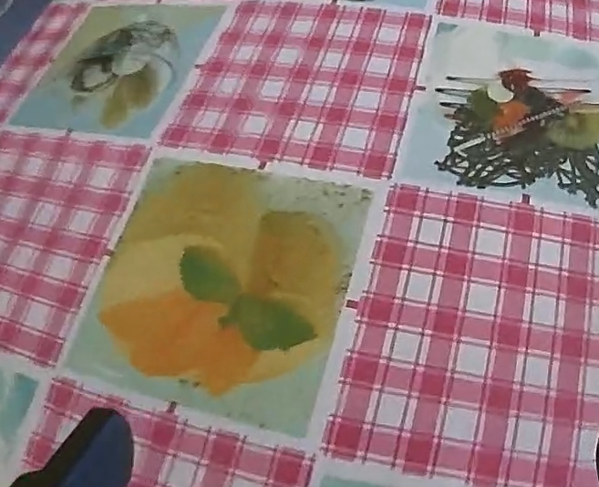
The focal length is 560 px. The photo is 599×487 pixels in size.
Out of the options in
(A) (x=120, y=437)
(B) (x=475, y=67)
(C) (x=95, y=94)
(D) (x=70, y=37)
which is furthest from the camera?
(D) (x=70, y=37)

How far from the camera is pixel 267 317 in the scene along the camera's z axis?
8.98 inches

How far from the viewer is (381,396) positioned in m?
0.20

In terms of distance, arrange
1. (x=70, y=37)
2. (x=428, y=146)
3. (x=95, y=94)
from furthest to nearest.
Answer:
1. (x=70, y=37)
2. (x=95, y=94)
3. (x=428, y=146)

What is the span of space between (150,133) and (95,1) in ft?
0.53

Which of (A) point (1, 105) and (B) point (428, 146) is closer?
(B) point (428, 146)

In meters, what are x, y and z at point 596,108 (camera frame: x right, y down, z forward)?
(0.153, -0.072, 0.256)

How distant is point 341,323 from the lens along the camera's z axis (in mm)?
222

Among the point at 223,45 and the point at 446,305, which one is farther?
the point at 223,45

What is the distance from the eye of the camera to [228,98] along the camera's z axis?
0.29 metres

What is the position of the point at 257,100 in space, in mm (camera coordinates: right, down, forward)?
(-23, -76, 291)

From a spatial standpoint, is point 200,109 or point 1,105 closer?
point 200,109

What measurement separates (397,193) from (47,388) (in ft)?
0.59

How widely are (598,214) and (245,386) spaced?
0.558 feet

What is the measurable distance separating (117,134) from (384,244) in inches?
6.31

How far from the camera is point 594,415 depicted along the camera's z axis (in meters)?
0.18

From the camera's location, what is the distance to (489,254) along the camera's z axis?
226 millimetres

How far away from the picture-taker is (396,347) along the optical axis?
213 mm

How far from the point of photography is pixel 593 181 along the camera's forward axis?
0.23 metres

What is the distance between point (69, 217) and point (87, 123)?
64 mm

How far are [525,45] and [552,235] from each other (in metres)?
0.13

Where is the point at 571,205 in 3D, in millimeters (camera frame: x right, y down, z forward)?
(121, -17, 230)

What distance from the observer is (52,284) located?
25.4cm
